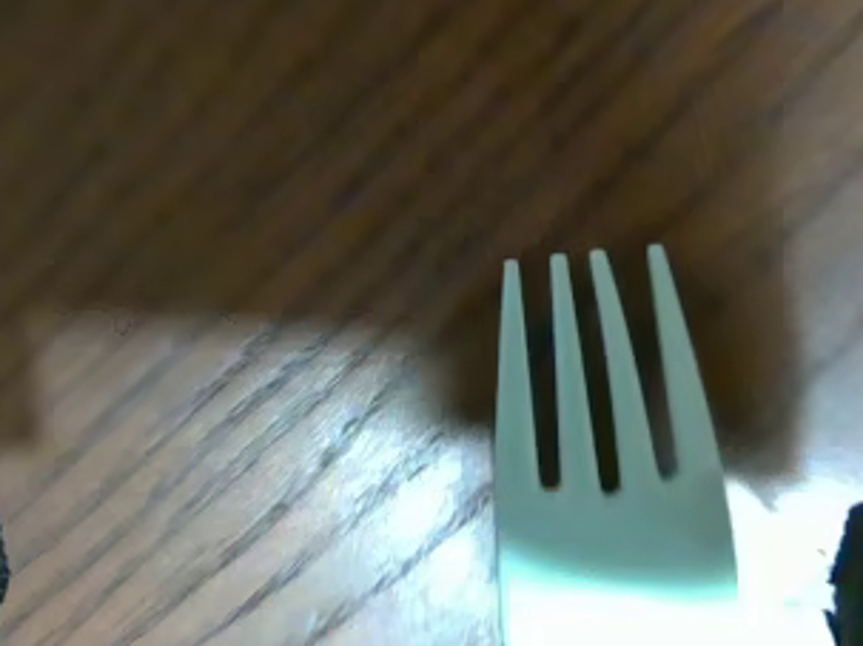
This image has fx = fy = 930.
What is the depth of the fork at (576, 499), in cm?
9.4
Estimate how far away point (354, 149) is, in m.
0.097
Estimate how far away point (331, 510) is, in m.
0.109
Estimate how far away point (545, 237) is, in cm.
9.9
